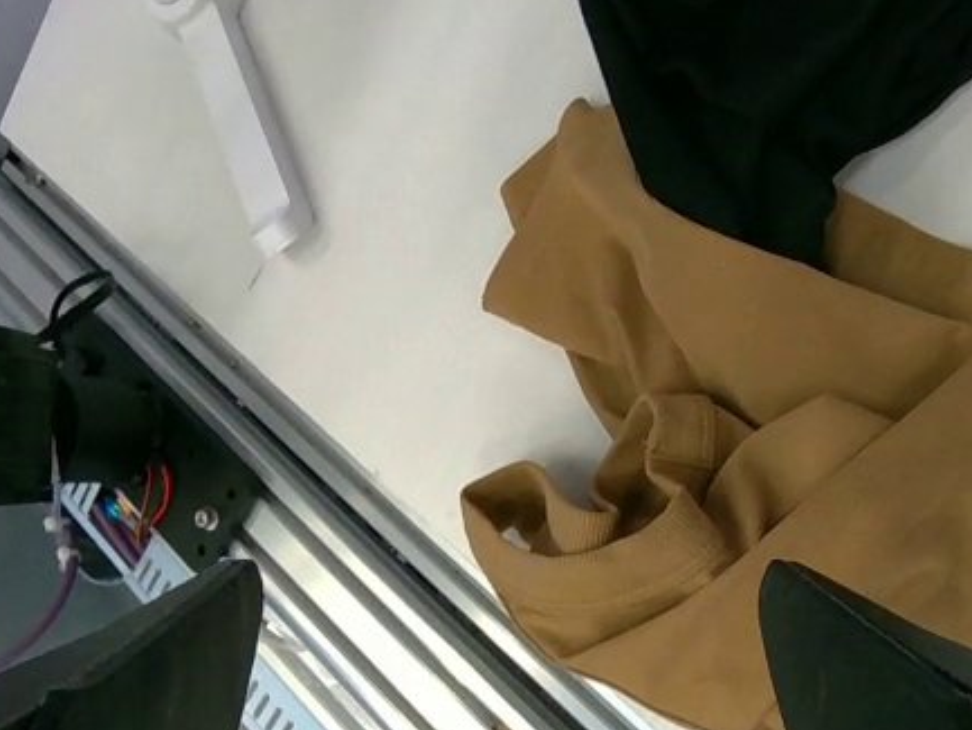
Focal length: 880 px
How far should you strafe to line up with the tan garment at 802,414?
A: 10.1 cm right
B: 10.1 cm left
A: 10.1 cm right
Along the approach axis only, how far from the fingertips to the tan garment at 802,414?
A: 13.0 cm
B: 6.7 cm
C: 3.5 cm
A: 13.0 cm
Give the straight-line distance between the black garment at 771,48 and the tool tip.
A: 57.6 cm
B: 26.9 cm
B: 26.9 cm
